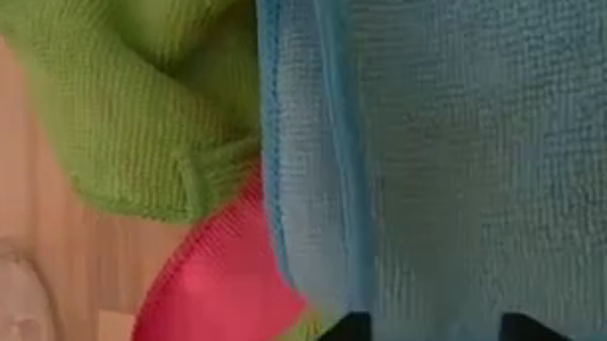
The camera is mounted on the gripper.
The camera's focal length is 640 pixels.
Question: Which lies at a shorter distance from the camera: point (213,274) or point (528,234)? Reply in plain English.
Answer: Between point (213,274) and point (528,234), the one that comes first in depth is point (528,234).

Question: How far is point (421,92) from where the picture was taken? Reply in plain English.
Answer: The distance between the lens and point (421,92) is 13.4 cm.

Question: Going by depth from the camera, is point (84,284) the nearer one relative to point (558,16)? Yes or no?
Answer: No.

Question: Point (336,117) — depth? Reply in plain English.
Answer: From the lens, point (336,117) is about 13.8 cm away.

